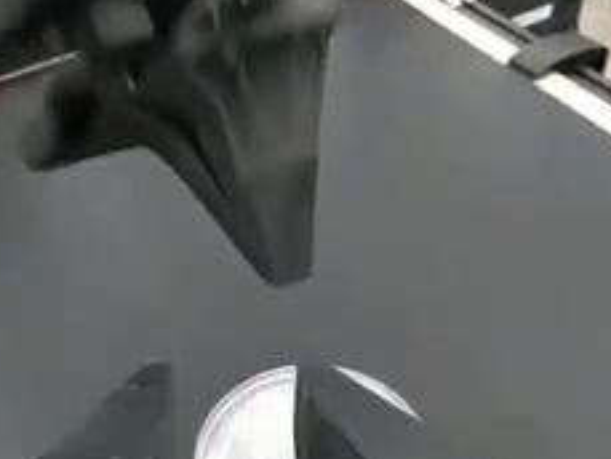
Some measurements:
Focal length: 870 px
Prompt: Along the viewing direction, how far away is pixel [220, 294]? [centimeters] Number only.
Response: 42.9

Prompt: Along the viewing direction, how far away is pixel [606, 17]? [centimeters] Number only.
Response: 237.8

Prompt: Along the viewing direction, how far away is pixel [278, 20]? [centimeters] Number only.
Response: 23.9

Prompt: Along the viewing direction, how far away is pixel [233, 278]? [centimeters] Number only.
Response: 43.7

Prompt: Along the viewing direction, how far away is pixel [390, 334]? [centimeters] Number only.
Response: 40.8

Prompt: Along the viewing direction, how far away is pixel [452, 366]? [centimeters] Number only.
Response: 39.4

